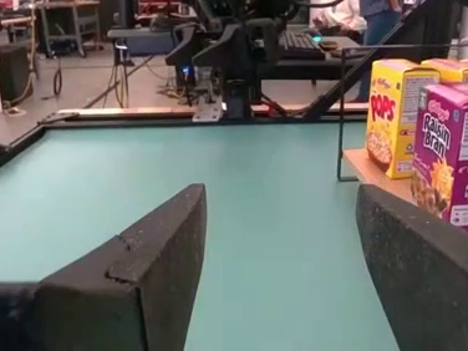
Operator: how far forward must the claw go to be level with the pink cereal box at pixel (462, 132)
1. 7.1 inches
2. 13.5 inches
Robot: 1
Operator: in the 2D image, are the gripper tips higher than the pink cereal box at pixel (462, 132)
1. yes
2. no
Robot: 2
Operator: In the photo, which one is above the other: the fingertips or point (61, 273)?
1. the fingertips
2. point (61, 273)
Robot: 1
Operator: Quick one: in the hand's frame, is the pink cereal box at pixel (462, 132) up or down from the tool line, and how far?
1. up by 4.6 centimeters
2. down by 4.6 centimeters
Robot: 2
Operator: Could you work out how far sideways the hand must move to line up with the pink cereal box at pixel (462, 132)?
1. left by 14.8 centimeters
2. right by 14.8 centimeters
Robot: 2
